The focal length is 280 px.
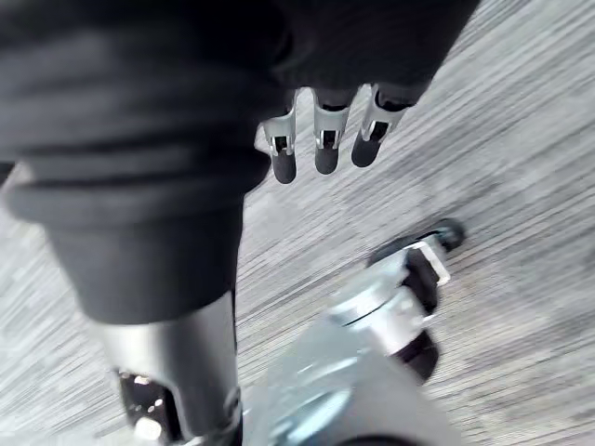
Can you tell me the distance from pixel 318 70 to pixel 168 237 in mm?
51

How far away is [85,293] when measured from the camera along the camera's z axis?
0.068 meters

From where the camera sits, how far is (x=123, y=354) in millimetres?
74

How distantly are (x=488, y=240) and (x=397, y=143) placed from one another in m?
0.248

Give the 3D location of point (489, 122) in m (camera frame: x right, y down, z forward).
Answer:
(0.353, -0.198, 0.495)

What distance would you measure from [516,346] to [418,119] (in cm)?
47.4

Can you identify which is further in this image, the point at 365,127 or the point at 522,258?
the point at 522,258

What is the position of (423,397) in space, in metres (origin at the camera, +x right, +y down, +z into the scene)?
(0.076, 0.093, 0.160)

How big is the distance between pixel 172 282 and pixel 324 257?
57.5 centimetres

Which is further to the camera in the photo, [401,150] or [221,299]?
[401,150]

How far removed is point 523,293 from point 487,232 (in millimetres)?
130

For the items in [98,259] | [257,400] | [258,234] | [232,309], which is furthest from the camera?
[258,234]

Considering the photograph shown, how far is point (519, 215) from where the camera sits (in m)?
0.500

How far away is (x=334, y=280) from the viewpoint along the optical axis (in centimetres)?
63.0

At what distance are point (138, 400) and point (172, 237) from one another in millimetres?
51

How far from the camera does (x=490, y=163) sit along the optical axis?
503 mm

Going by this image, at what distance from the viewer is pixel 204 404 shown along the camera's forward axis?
0.272ft

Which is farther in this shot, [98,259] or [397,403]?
[397,403]

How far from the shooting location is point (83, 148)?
2.01 inches

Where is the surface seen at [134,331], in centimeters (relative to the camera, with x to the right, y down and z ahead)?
(-3.9, 2.5, 7.1)

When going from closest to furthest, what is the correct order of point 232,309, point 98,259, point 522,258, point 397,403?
point 98,259 < point 232,309 < point 397,403 < point 522,258

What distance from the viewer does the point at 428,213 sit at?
548 millimetres

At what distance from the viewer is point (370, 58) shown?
0.214 feet
